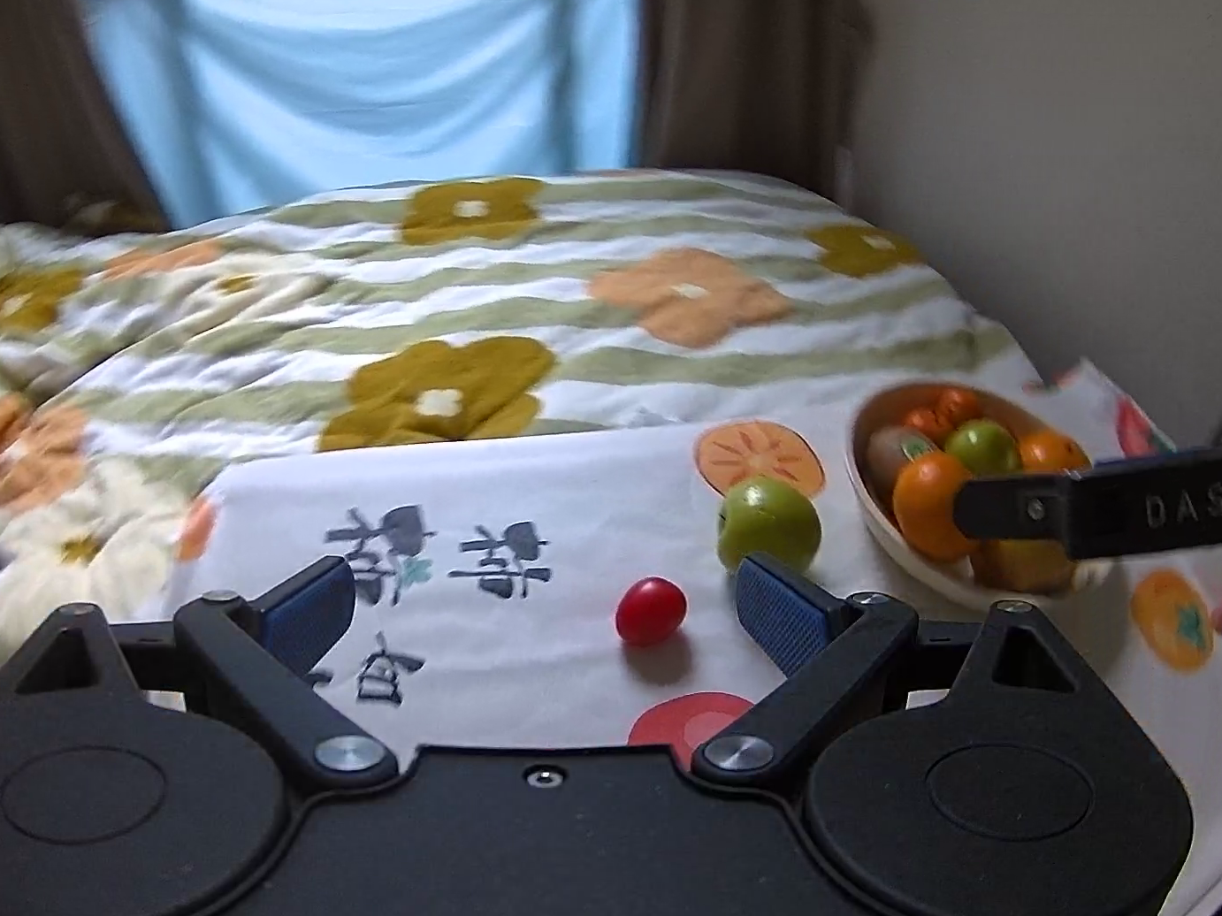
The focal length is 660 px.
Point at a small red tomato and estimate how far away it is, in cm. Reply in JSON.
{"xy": [650, 611], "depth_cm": 29.4}
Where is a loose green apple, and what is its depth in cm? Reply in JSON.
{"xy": [769, 524], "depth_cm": 30.4}
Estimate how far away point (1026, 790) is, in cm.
4.6
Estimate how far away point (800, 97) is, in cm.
138.0
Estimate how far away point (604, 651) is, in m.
0.300
